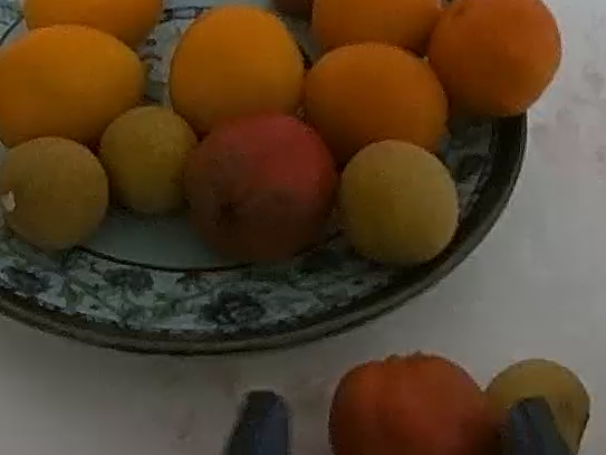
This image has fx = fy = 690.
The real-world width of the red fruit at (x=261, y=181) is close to 3 centimeters.
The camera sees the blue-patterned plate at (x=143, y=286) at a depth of 14 centimeters.
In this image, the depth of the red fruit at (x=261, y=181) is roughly 13 centimeters.
